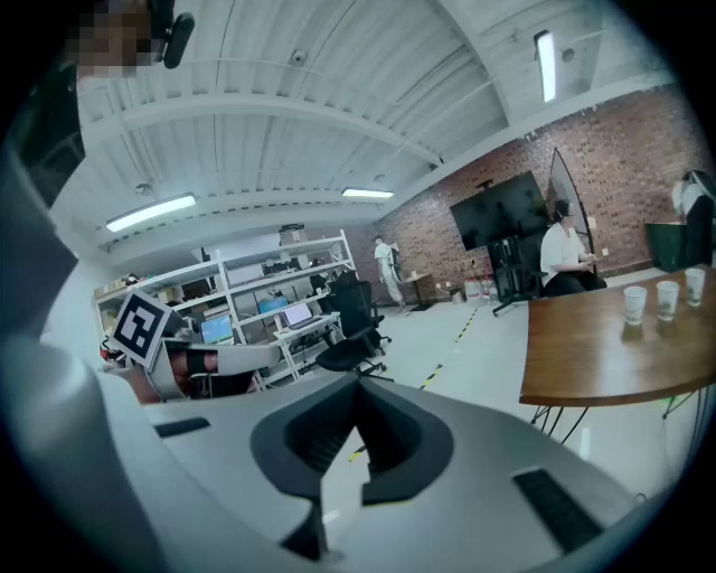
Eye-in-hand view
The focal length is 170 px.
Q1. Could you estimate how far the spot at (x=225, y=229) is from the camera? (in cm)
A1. approx. 233.7 cm

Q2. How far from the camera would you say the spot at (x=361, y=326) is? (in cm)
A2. approx. 162.2 cm

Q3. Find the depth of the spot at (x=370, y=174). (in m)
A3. approx. 2.849 m

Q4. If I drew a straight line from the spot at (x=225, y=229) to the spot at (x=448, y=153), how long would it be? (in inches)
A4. approx. 166.6 in

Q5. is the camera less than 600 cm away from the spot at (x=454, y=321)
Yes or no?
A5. yes

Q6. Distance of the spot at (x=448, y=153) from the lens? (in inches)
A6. approx. 99.3 in

